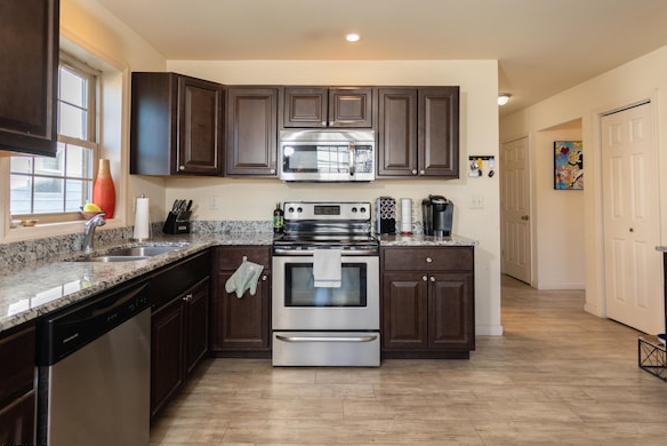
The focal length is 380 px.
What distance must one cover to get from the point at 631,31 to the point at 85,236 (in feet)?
13.3

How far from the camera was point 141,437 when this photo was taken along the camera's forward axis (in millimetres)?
1600

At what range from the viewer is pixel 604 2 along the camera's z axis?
2.57 metres

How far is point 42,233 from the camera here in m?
1.99

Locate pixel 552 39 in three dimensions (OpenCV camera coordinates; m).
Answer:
(1.73, -1.45, 3.11)

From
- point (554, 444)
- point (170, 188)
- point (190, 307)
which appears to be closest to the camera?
point (554, 444)

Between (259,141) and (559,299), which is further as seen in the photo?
(559,299)

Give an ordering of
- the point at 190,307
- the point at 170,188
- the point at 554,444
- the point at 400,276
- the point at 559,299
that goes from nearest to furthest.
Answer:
the point at 554,444 < the point at 190,307 < the point at 400,276 < the point at 170,188 < the point at 559,299

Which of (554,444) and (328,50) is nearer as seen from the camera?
(554,444)

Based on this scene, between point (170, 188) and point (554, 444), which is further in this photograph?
point (170, 188)

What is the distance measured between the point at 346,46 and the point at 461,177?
4.98 ft

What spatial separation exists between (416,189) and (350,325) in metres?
1.42

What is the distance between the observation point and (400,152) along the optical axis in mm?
3179

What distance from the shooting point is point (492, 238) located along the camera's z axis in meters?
3.49

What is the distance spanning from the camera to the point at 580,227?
212 inches

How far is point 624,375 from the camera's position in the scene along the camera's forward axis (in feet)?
8.63

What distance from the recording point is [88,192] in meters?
2.58

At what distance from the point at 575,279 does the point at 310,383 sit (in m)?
4.53

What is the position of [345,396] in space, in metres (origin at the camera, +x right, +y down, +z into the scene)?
(0.07, 1.06, 2.32)

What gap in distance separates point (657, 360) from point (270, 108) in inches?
135

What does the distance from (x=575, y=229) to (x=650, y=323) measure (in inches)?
83.5

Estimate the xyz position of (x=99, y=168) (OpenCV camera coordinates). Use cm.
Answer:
(-158, -37, 255)

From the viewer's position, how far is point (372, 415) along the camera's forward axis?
2.10 m
